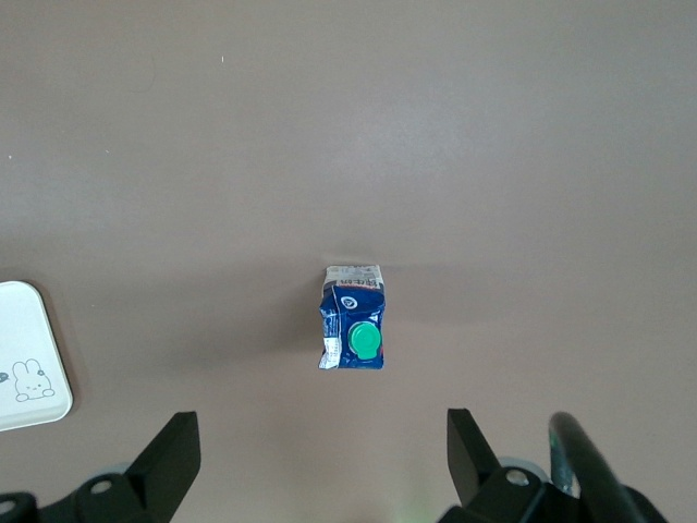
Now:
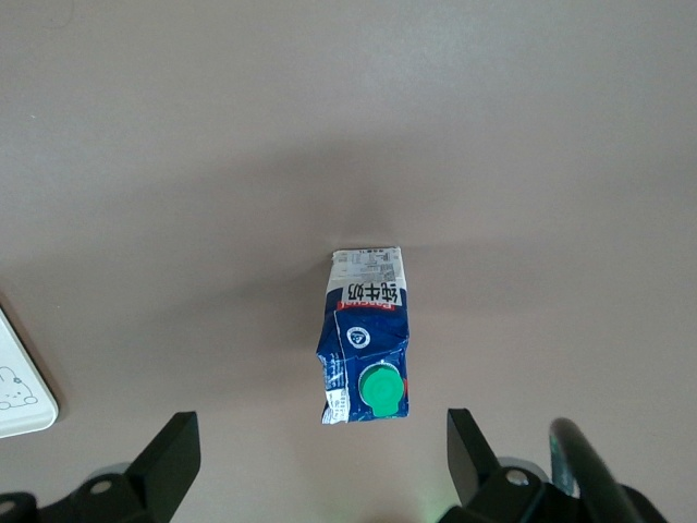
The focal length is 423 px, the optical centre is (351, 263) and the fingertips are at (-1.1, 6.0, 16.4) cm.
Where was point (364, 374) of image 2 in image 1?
[352, 327]
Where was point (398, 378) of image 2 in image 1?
[376, 331]
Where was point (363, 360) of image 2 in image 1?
[352, 315]
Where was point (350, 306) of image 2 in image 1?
[342, 286]
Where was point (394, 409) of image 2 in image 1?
[374, 354]
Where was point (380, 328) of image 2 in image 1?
[364, 298]
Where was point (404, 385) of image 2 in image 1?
[381, 338]
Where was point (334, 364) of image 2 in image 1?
[332, 317]
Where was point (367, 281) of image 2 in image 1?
[354, 278]
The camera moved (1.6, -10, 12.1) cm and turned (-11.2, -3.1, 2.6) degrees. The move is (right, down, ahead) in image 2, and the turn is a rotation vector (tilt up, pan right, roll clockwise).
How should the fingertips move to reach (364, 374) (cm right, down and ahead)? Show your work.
Match in image 1: (352, 327)
Lens distortion: small
Corrected for the turn = (352, 327) rotated by (11.2, 3.1, -2.6) degrees = (376, 243)
Disparity in y = 243 - 374 = -131 px
Pixels from centre = 243 - 263 = -20 px
Depth = (focal length * move down - pixels from centre * move ahead) / disparity = (423 * (-10) - (-20) * 12.1) / (-131) = (-4230 - (-242)) / (-131) = -3988 / (-131) = 30.4 cm
Right of the camera = (x - centre x) * depth / focal length = (364 - 351) * 30.4 / 423 = 0.9 cm
Down from the camera = (y - centre y) * depth / focal length = (374 - 263) * 30.4 / 423 = 8.0 cm
Offset = (right, down, depth) - fingertips = (0.9, 8.0, 30.4) - (-1.1, 6.0, 16.4) = (2.0, 2.0, 14.0) cm
Between the fingers? no
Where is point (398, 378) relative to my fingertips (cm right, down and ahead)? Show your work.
Match in image 1: (376, 331)
Lens distortion: small
Corrected for the turn = (376, 331) rotated by (11.2, 3.1, -2.6) degrees = (400, 246)
Disparity in y = 246 - 378 = -132 px
Pixels from centre = 246 - 263 = -17 px
Depth = (focal length * move down - pixels from centre * move ahead) / disparity = (423 * (-10) - (-17) * 12.1) / (-132) = (-4230 - (-205.7)) / (-132) = -4024.3 / (-132) = 30.5 cm
Right of the camera = (x - centre x) * depth / focal length = (398 - 351) * 30.5 / 423 = 3.4 cm
Down from the camera = (y - centre y) * depth / focal length = (378 - 263) * 30.5 / 423 = 8.3 cm
Offset = (right, down, depth) - fingertips = (3.4, 8.3, 30.5) - (-1.1, 6.0, 16.4) = (4.5, 2.3, 14.1) cm
Between the fingers? no
